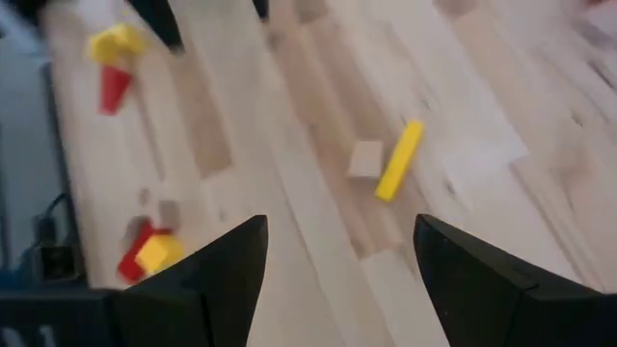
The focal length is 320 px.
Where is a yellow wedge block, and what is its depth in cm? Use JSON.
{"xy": [408, 144], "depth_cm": 27.8}
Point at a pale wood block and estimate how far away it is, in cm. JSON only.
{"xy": [367, 157], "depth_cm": 30.9}
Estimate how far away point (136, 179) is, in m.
0.389
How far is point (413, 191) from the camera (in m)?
0.292
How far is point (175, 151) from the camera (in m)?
0.379
